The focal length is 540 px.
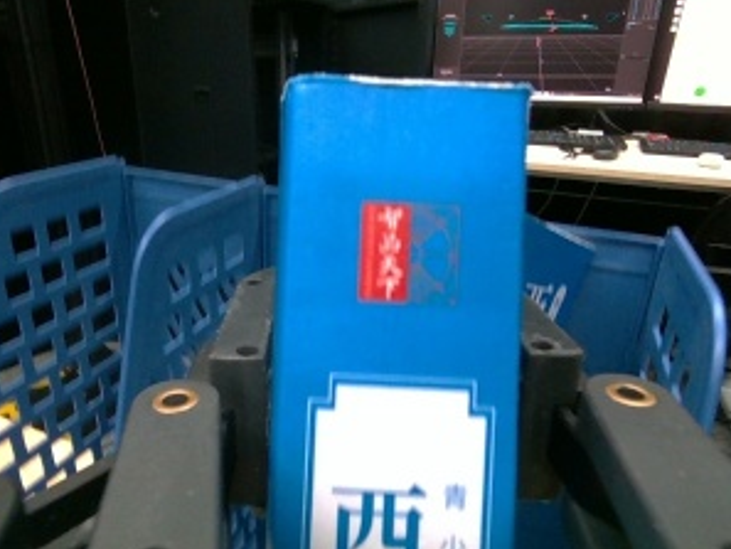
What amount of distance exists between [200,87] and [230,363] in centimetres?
160.4

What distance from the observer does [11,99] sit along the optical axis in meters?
1.28

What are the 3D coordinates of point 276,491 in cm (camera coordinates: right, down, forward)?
(-1.2, 3.0, 7.4)

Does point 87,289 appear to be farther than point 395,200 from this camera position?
Yes

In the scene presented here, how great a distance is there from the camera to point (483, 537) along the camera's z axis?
7.6 cm

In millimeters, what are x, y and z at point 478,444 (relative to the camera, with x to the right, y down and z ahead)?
(15, 23, 75)

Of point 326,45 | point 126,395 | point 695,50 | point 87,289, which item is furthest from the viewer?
point 326,45

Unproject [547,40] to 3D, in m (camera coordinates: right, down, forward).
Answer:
(0.537, -0.694, 1.613)

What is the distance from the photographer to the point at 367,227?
2.87 inches

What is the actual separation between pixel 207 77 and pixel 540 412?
1598 mm

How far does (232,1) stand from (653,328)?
1478 mm

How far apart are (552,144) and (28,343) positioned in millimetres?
1503

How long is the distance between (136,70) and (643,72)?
1.48 meters

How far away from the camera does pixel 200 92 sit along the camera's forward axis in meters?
1.52

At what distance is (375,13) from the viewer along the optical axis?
6.682 feet

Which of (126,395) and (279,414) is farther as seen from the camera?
(126,395)

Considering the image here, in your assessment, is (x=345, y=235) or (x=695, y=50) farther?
(x=695, y=50)

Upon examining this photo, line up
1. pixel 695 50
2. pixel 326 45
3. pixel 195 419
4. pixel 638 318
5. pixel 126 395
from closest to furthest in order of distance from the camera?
1. pixel 195 419
2. pixel 126 395
3. pixel 638 318
4. pixel 695 50
5. pixel 326 45

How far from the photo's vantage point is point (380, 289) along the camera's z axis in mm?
73

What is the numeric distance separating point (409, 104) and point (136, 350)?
144 millimetres

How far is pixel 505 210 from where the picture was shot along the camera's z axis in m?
0.07

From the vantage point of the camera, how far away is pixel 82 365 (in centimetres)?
26.2

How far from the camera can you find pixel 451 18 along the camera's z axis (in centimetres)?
165.6
